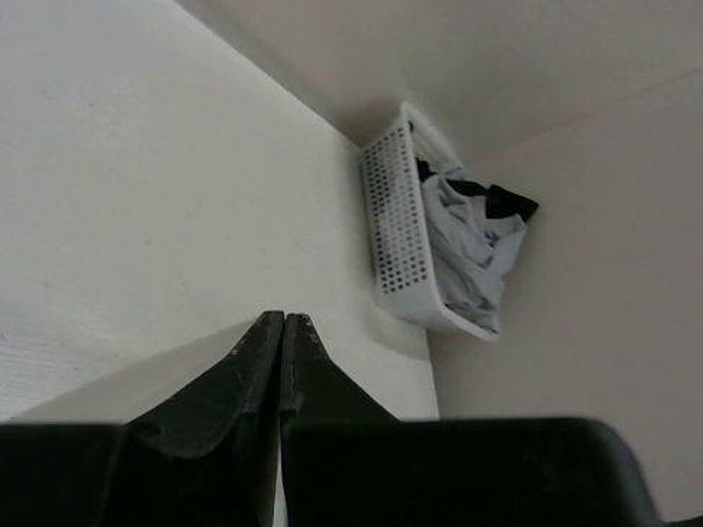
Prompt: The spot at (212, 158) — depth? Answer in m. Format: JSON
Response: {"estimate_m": 0.597}

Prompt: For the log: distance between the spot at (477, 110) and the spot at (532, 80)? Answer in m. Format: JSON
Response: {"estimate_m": 0.094}

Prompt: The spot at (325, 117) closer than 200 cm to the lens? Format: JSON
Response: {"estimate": true}

